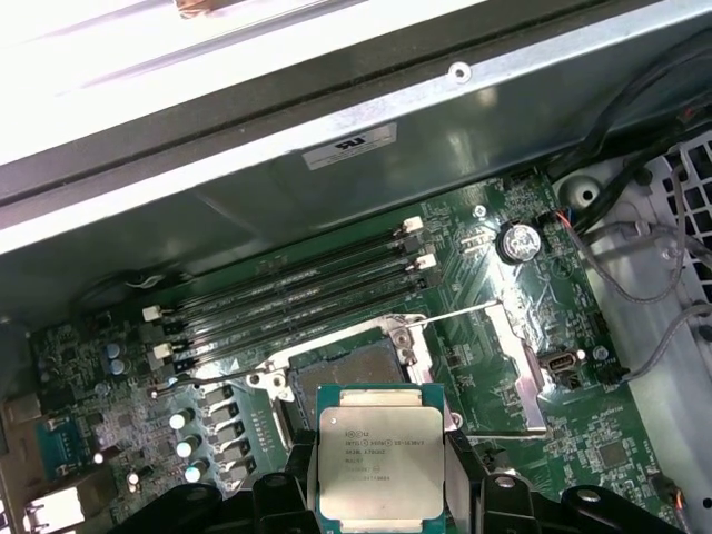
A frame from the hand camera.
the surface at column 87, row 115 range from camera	26.9 centimeters.
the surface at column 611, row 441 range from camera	23.3 centimeters.
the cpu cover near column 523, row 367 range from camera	18.5 centimeters.
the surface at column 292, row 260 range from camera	24.4 centimeters.
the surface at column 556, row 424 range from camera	23.4 centimeters.
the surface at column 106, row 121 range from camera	26.8 centimeters.
